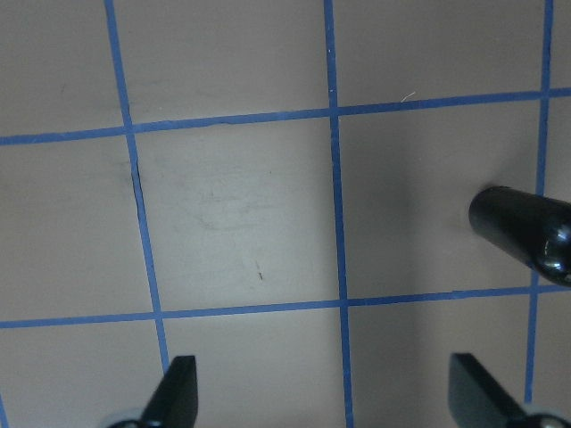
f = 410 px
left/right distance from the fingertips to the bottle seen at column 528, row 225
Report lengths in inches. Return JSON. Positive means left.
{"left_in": -8.3}
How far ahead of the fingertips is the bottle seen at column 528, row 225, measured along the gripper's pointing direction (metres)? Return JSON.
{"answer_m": 0.233}
